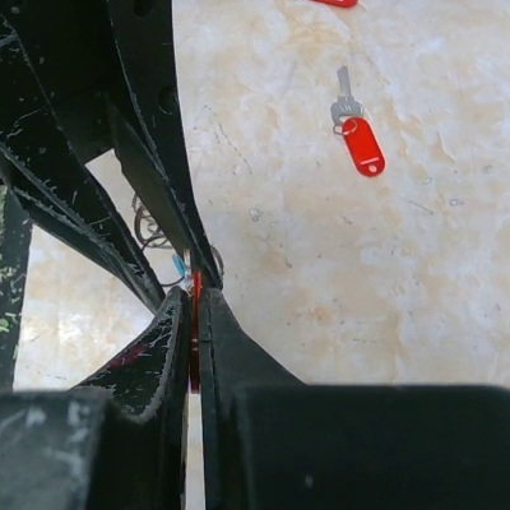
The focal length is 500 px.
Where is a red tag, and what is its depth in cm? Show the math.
Location: (364, 149)
Edge pixels: (352, 118), (374, 175)
Apparent span = sqrt((374 - 352)**2 + (175 - 118)**2) = 61 px
Real span ~ 4.7 cm
Depth = focal length * real span / apparent span = 500 * 4.7 / 61 = 38.5 cm
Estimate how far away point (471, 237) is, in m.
0.353
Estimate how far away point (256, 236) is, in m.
0.359
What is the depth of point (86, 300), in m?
0.349
